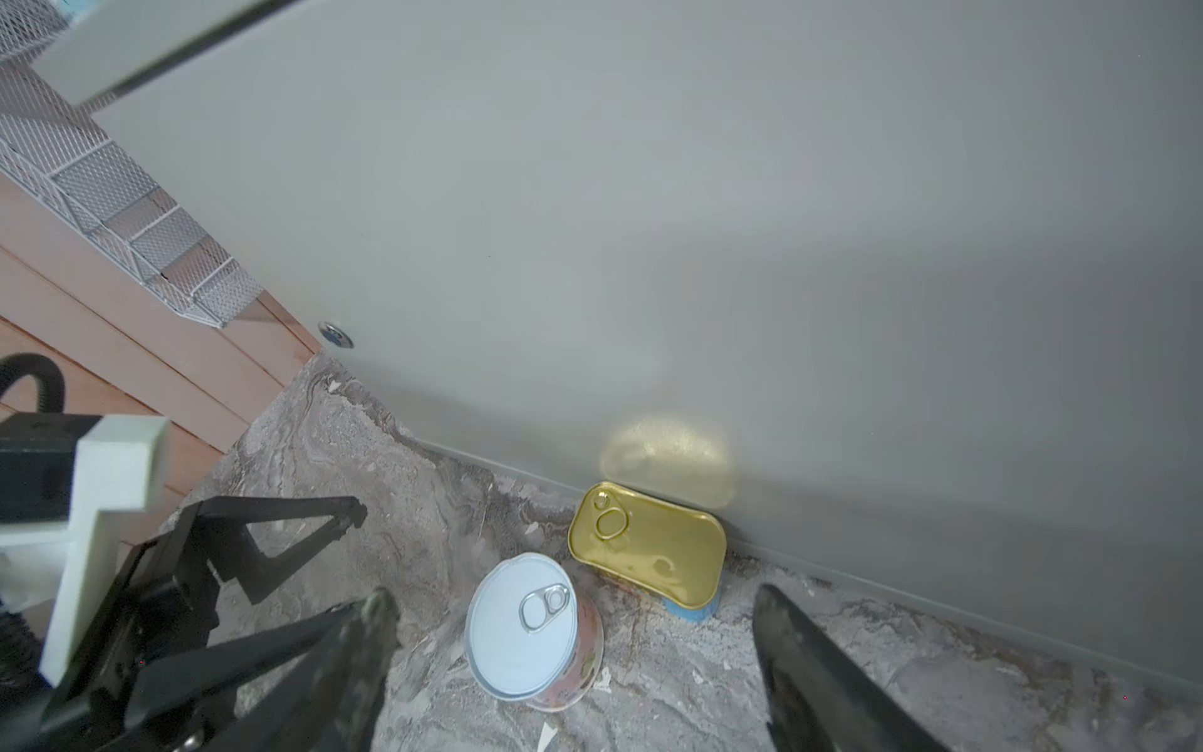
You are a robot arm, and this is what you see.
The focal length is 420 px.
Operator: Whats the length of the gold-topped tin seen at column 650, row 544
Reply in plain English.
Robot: Maybe 4.0 inches.
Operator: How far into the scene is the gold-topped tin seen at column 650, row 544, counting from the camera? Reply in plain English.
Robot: 10.7 inches, roughly.
